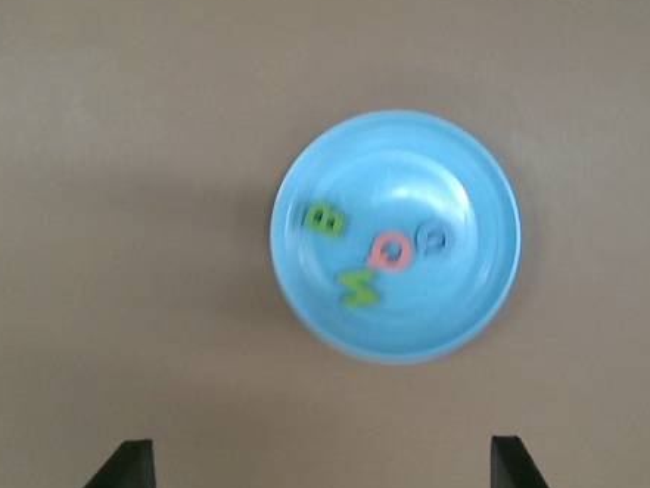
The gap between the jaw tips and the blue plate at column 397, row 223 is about 0.320 metres.
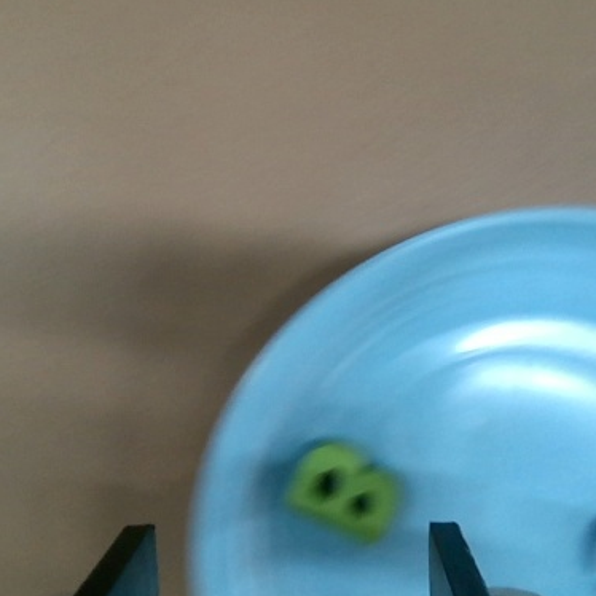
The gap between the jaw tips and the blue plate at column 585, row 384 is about 0.099 metres.
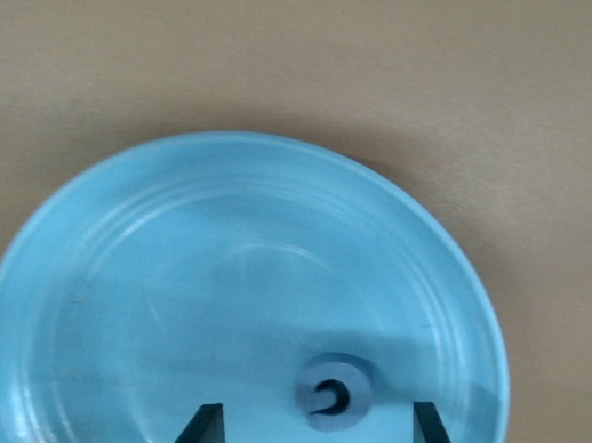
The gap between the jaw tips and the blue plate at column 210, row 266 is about 0.072 metres.
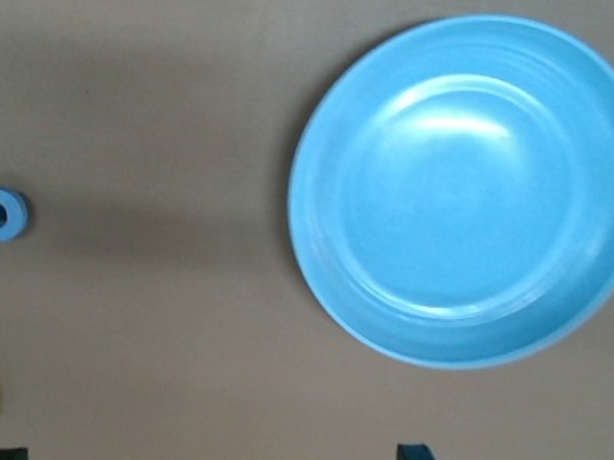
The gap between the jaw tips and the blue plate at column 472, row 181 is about 0.252 metres.
